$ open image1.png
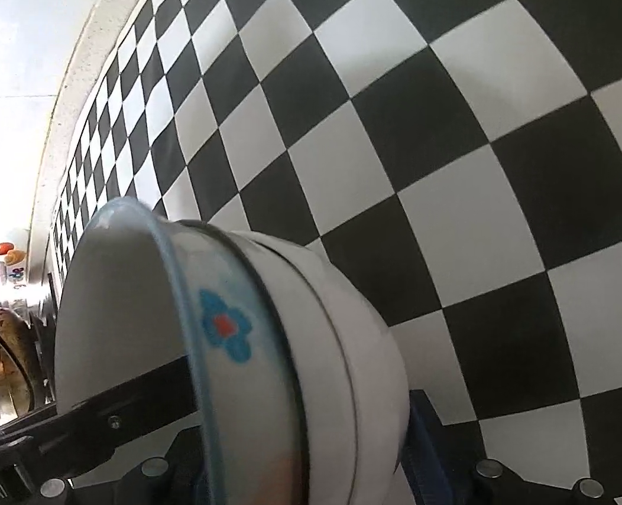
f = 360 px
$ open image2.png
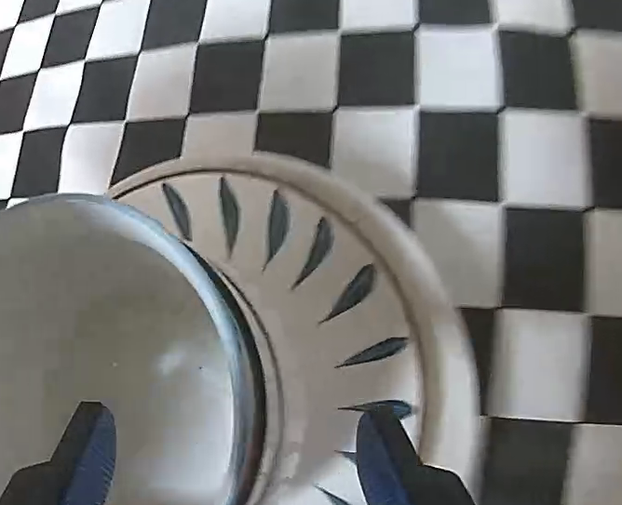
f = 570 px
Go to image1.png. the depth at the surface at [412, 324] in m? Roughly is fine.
0.12

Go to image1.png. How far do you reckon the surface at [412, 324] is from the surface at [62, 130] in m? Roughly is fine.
0.51

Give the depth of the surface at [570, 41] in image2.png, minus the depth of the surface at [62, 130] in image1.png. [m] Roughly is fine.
-0.16

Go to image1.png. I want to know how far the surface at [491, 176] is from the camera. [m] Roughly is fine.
0.10

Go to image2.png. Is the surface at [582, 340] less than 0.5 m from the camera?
Yep

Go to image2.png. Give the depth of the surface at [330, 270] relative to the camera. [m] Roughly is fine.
0.22

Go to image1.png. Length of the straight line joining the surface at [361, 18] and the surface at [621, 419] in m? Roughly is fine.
0.17

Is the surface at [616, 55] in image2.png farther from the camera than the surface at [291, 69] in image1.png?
Yep

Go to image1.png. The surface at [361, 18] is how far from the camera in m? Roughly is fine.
0.12

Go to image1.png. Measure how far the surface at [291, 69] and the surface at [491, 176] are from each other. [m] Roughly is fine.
0.10

